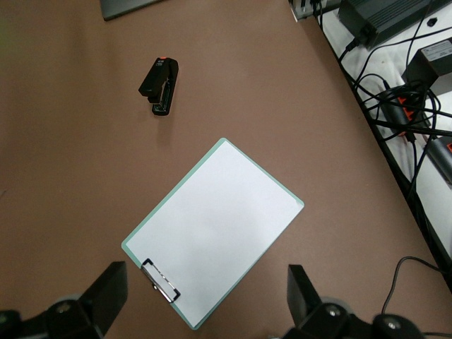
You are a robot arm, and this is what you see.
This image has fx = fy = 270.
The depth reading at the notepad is 529 millimeters.
